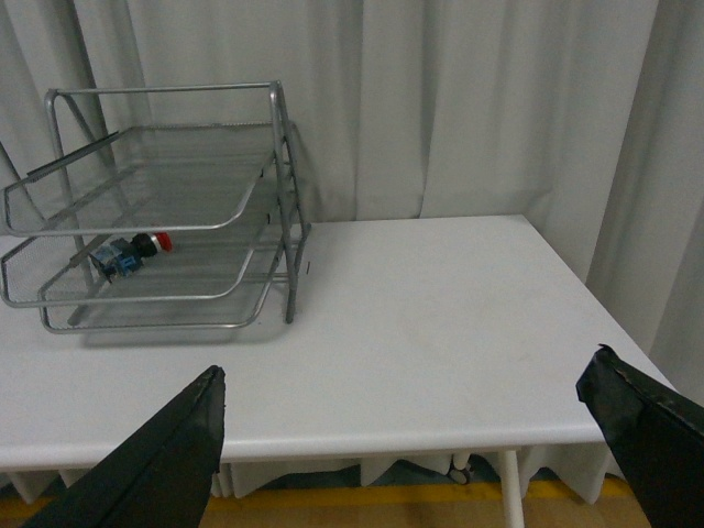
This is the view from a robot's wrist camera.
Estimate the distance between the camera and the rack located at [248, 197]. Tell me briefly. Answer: Close to 17.4 inches.
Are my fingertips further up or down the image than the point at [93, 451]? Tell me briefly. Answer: The fingertips are further up in the image.
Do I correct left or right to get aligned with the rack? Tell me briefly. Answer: Hmm, left.
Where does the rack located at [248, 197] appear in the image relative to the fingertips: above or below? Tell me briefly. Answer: In the image, the rack located at [248, 197] is above the fingertips.
